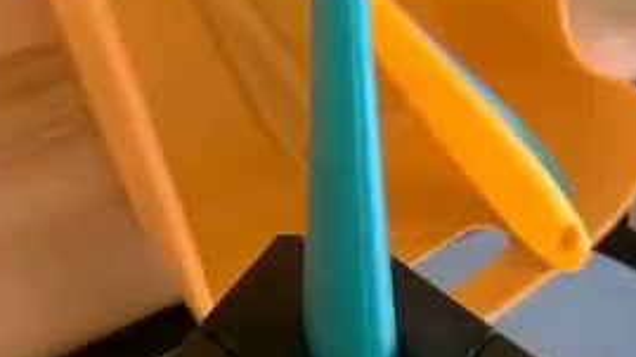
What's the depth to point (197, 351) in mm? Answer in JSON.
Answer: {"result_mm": 70}
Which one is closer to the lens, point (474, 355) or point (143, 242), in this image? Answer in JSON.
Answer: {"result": "point (474, 355)"}
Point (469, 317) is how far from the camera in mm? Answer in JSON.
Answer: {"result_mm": 81}
